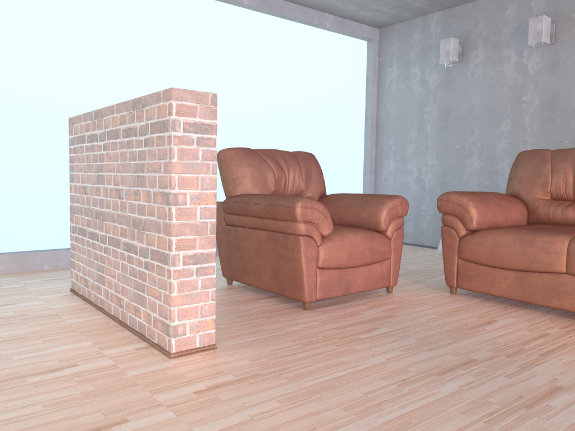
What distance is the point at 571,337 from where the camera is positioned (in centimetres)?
233

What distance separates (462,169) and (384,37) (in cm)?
186

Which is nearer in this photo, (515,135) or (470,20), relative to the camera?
(515,135)

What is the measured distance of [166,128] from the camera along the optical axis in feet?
6.37

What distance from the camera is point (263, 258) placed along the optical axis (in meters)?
2.92

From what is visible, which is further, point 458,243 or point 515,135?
point 515,135

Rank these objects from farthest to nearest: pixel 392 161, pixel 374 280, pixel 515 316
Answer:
pixel 392 161 > pixel 374 280 > pixel 515 316

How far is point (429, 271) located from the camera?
394 centimetres

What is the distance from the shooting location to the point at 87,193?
275 centimetres

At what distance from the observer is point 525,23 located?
176 inches

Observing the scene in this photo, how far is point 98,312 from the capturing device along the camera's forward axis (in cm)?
261

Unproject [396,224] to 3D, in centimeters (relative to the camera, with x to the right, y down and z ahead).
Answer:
(68, 5, 311)

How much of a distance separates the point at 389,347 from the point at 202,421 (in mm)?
971

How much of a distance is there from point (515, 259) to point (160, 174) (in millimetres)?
2007

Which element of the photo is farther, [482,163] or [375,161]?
[375,161]

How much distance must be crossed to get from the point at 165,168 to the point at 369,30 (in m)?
4.43

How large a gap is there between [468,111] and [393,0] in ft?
4.30

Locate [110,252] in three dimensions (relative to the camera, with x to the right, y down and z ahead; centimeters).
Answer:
(-89, 19, 249)

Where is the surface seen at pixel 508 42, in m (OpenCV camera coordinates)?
(2.04, -1.59, 4.59)

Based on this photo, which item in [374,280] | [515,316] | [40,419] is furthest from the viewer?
[374,280]

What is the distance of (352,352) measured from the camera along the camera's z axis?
207 cm

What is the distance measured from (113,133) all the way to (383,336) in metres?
1.60

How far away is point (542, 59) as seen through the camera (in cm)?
436
